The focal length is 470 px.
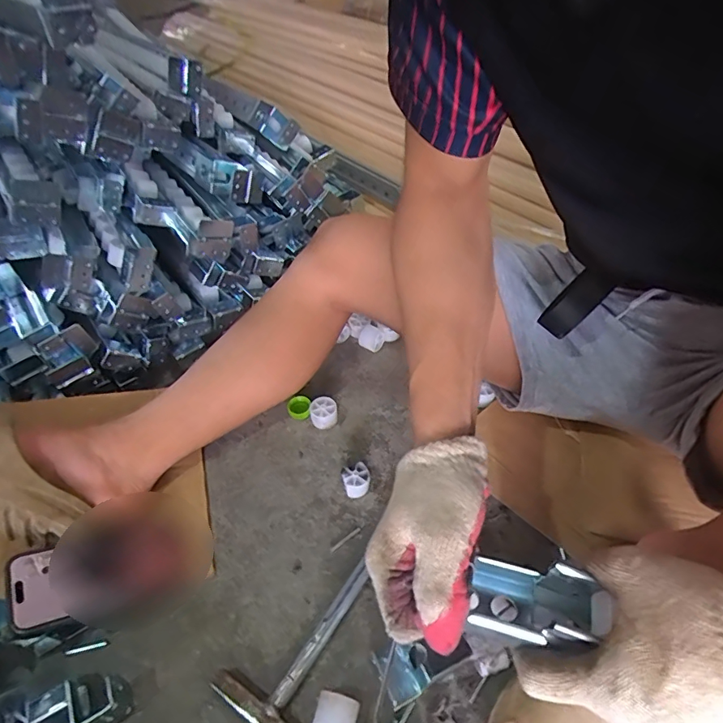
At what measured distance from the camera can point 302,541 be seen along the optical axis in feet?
1.675

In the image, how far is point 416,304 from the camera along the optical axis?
36.5 cm

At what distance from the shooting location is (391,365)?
0.667 metres

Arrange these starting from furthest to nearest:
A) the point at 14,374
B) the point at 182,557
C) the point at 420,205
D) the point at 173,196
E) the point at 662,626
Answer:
the point at 173,196, the point at 14,374, the point at 182,557, the point at 420,205, the point at 662,626

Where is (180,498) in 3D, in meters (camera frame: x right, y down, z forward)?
(-0.211, 0.160, 0.545)

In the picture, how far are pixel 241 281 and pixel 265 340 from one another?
118 millimetres

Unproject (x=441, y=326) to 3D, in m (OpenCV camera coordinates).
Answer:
(0.060, -0.027, 0.352)

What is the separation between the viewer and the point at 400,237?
1.282ft

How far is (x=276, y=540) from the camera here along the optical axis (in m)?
0.513

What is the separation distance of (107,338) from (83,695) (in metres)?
0.401

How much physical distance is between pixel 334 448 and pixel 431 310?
28.9 centimetres

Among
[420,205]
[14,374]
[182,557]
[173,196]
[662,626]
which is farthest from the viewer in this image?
[173,196]

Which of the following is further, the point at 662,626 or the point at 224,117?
the point at 224,117

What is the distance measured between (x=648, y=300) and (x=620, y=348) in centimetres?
6.5

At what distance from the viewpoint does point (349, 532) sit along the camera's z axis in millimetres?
523

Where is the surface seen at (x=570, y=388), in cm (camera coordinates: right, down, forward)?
(21.2, 2.8, 47.6)

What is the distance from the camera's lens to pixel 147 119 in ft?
1.927

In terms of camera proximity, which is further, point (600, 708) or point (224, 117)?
point (224, 117)

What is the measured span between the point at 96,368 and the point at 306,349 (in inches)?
11.15

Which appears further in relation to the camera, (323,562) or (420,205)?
(323,562)

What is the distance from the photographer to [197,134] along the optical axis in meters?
0.690

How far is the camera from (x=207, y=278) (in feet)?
2.092

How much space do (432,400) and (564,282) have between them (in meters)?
0.253
